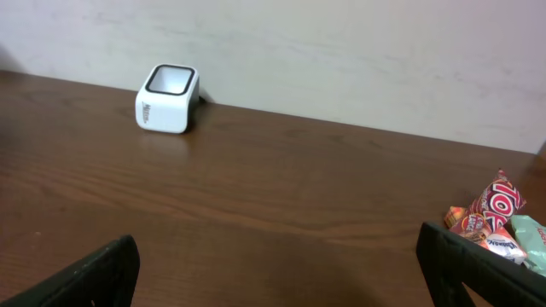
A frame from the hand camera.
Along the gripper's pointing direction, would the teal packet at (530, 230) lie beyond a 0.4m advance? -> no
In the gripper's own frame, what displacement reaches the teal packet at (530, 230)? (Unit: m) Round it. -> 0.31m right, 0.15m down and 0.19m forward
